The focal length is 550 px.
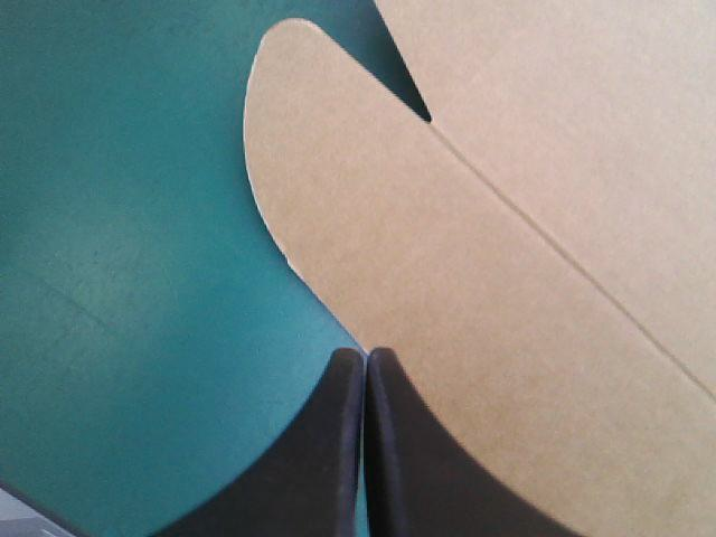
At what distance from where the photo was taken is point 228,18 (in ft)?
1.04

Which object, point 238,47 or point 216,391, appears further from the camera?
point 238,47

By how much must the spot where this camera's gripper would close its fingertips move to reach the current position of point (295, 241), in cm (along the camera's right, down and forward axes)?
(-3.3, -3.3, 16.2)

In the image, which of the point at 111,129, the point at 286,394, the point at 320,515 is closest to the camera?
the point at 320,515

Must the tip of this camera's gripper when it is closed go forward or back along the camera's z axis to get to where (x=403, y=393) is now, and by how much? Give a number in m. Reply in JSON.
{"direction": "back", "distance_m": 0.025}

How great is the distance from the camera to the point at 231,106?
1.002 ft

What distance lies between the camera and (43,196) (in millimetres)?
305

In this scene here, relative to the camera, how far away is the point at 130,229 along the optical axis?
295 millimetres

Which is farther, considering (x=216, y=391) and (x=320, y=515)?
(x=216, y=391)

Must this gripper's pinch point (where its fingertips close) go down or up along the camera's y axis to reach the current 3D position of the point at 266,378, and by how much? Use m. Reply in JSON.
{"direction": "down", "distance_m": 0.034}

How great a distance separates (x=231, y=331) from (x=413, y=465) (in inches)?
8.42

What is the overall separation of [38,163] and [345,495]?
30.7 cm

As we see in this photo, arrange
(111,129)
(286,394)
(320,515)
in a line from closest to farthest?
1. (320,515)
2. (286,394)
3. (111,129)

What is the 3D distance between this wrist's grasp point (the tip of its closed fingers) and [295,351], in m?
0.15

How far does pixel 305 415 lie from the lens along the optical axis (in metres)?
0.09

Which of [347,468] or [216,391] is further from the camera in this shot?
[216,391]

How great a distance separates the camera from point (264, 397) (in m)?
0.27

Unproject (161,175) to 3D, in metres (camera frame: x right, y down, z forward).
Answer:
(-0.105, -0.037, 0.300)

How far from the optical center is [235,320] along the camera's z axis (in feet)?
0.91

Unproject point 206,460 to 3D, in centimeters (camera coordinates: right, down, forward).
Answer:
(-7.1, 10.3, 26.3)

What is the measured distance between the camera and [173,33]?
12.53 inches

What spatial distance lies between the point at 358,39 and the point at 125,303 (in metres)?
0.19

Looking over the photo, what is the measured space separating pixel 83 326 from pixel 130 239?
49 mm

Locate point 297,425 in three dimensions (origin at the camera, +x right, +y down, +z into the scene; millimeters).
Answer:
(-9, 29, 87)

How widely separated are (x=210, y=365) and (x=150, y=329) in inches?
1.46

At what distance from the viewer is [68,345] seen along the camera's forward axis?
284 millimetres

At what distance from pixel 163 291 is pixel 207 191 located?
57 mm
